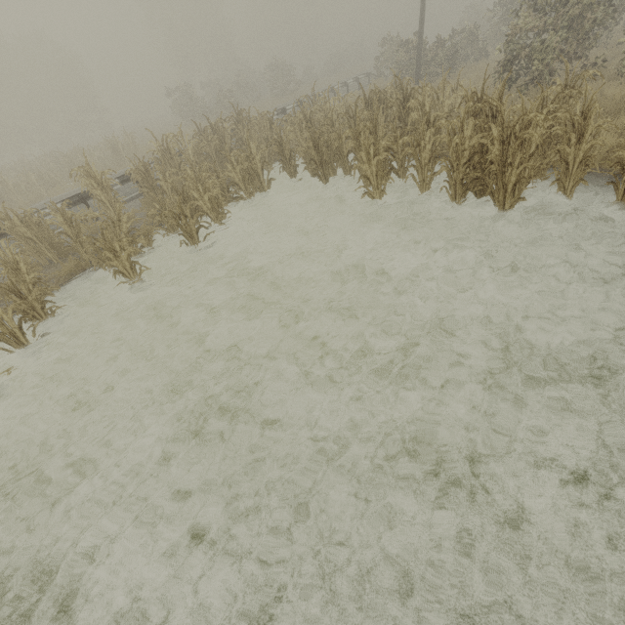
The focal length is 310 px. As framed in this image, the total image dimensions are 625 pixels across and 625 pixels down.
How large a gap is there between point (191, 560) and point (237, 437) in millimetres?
1272

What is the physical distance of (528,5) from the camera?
31.4 feet

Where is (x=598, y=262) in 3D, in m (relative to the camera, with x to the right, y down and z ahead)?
(4.13, -0.73, 4.52)

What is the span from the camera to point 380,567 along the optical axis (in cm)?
270

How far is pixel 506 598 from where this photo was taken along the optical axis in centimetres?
240

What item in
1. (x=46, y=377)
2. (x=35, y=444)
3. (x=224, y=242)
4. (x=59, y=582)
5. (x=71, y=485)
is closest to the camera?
(x=59, y=582)

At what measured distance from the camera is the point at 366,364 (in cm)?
443

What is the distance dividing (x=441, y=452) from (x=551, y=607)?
50.5 inches

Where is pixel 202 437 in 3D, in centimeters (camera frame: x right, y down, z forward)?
(-144, 164, 411)

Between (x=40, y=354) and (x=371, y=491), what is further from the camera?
(x=40, y=354)

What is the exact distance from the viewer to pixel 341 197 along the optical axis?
882 cm

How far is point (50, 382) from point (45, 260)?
4.41 meters

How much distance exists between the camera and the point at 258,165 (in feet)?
31.1

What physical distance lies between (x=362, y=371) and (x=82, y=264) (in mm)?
7705

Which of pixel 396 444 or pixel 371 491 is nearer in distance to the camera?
pixel 371 491

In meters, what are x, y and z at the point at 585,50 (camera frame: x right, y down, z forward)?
(9.08, -8.72, 10.39)

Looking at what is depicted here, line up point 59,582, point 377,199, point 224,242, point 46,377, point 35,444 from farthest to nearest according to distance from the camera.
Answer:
point 224,242 → point 377,199 → point 46,377 → point 35,444 → point 59,582

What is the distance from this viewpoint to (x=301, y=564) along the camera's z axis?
2832 mm

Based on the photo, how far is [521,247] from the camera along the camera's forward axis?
521cm

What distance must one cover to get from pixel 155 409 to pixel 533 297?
571cm

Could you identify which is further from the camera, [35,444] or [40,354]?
[40,354]
